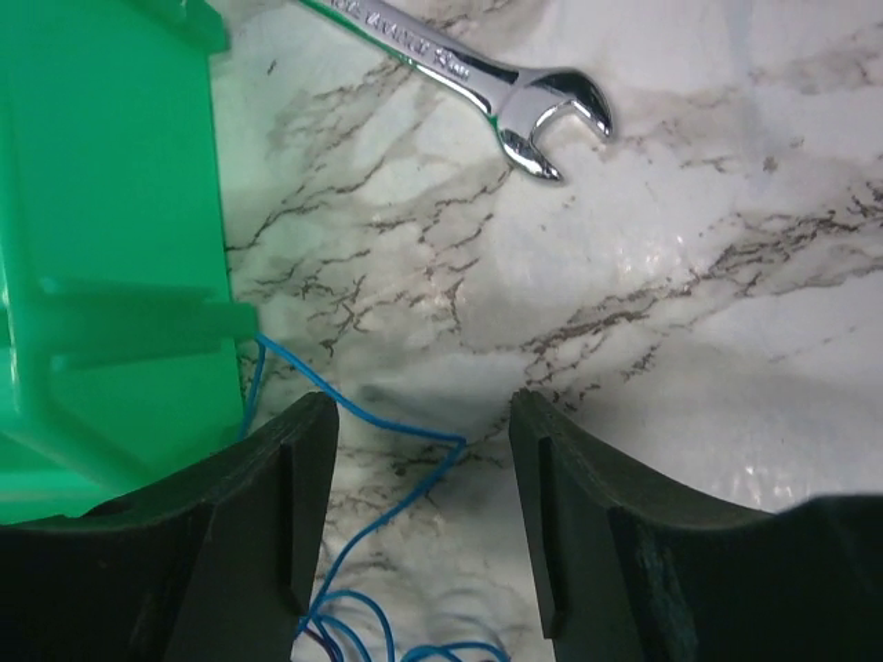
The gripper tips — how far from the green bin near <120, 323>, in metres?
Approximately 0.075 m.
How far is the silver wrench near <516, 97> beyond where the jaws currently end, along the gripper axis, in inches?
Around 2.5 in to go.
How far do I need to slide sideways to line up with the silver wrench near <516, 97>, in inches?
Close to 1.0 in to the right.
